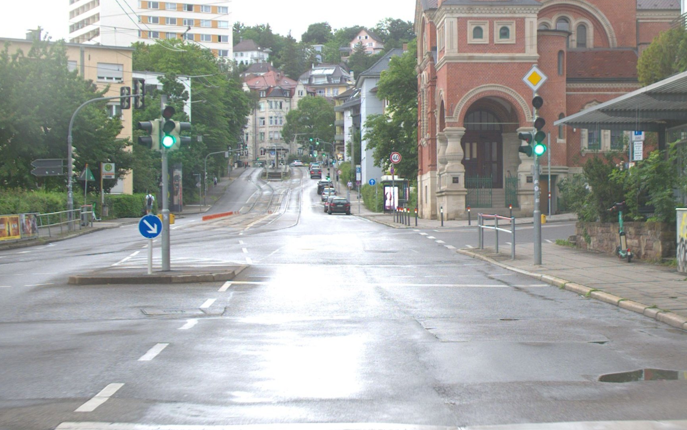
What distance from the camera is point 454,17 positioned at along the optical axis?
68.0m

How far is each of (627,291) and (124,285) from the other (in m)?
8.35

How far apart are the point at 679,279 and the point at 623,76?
5071 cm

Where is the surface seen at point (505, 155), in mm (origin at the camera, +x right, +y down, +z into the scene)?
(8443, -3062, 71077)

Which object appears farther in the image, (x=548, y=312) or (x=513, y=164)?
(x=513, y=164)

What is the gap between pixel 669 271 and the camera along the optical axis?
24.3 meters

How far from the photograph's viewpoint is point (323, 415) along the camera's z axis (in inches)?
367

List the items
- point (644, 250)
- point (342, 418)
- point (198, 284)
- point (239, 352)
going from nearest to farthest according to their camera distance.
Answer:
point (342, 418), point (239, 352), point (198, 284), point (644, 250)

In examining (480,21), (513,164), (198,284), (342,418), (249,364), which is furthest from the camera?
(513,164)

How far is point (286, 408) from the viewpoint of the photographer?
9667 millimetres

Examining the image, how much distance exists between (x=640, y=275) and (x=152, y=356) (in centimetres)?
1297

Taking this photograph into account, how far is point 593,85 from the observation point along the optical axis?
7092 cm

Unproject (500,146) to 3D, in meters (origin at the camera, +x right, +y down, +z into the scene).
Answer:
(8.15, -3.52, 70.93)

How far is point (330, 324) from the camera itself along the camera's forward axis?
617 inches

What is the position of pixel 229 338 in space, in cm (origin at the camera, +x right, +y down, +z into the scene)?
(-118, 127, 1416)

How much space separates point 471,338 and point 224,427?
6.29 m

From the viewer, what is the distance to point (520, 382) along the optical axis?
1091 centimetres

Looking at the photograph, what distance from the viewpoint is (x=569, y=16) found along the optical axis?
247 ft

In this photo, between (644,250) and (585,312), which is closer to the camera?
(585,312)

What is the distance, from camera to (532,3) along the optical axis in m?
66.8

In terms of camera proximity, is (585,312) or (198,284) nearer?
(585,312)

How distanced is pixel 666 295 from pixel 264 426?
11.4 meters

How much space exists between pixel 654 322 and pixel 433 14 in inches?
2529
